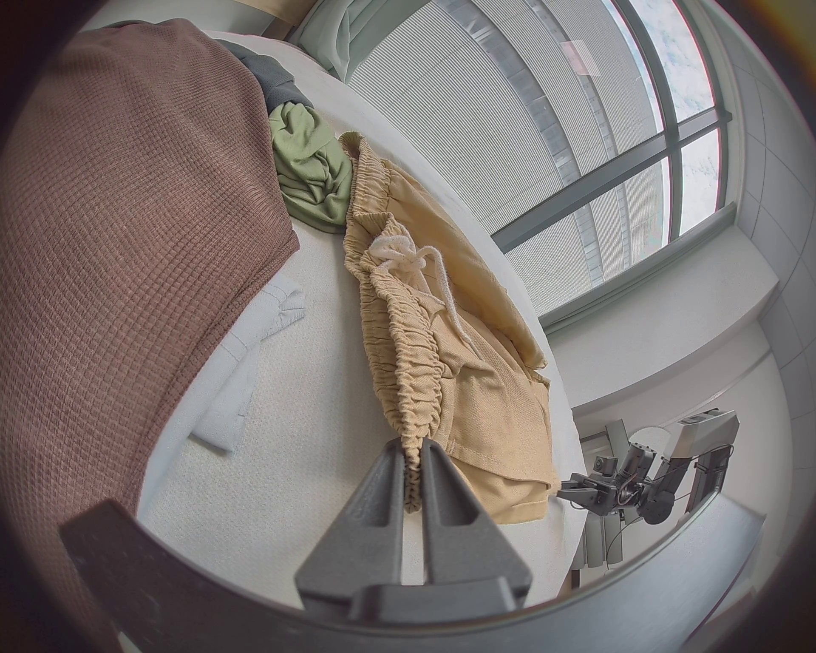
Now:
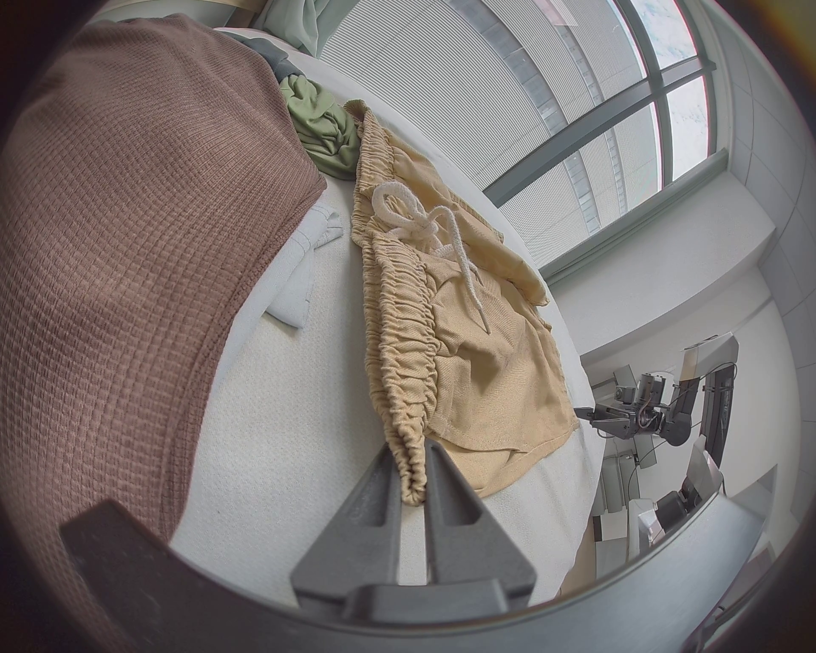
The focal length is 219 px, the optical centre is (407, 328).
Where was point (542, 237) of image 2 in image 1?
[546, 285]
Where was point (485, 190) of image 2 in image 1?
[493, 234]
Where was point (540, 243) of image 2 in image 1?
[542, 289]
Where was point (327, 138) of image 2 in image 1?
[313, 183]
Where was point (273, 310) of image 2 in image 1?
[199, 431]
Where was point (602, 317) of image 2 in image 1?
[599, 369]
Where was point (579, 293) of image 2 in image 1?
[577, 343]
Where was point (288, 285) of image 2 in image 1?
[219, 400]
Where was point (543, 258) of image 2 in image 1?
[544, 306]
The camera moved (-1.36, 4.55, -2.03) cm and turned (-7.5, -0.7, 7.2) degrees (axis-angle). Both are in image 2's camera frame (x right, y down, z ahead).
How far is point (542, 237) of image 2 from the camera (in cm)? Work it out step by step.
In image 1: (546, 285)
Lens distortion: too large to triangulate
Depth by eye ≈ 153.8 cm
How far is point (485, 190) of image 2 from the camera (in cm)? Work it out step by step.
In image 1: (493, 234)
Lens distortion: too large to triangulate
Depth by eye ≈ 123.6 cm
